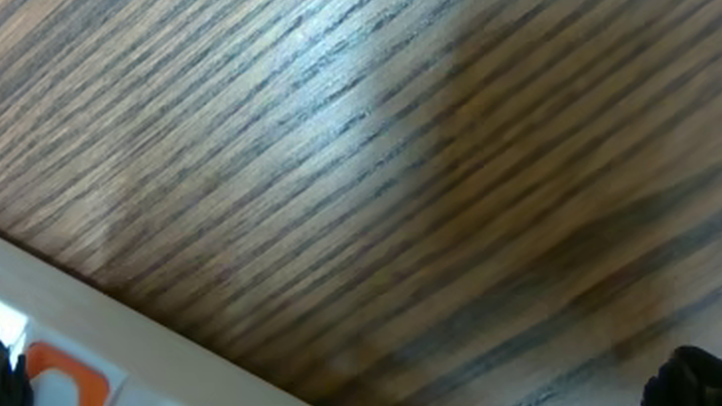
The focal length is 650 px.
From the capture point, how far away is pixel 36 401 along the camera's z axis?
101 mm

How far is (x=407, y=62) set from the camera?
0.345 feet

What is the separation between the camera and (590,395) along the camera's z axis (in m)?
0.11

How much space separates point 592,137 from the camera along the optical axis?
0.10 meters

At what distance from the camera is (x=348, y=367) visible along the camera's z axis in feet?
0.39

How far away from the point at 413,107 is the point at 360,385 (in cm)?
5.0

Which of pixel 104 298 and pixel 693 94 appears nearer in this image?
pixel 693 94

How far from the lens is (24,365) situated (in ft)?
0.33

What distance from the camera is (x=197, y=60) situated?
110 millimetres

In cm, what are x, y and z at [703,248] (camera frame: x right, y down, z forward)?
(5.5, 0.7, 10.4)

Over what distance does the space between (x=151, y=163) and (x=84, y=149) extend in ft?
0.04

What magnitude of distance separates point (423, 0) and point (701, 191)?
0.05 metres

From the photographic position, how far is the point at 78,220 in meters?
0.12

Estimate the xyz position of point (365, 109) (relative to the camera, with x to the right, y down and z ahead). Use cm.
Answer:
(0.1, -1.6, 10.8)

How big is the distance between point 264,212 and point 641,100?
6.5 centimetres

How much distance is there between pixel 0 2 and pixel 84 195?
0.04 m

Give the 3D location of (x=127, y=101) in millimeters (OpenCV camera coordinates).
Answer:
(-42, -18, 114)

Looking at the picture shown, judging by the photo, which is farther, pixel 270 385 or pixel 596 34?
pixel 270 385

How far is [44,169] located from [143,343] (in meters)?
0.04

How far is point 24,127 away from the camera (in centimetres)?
11.8
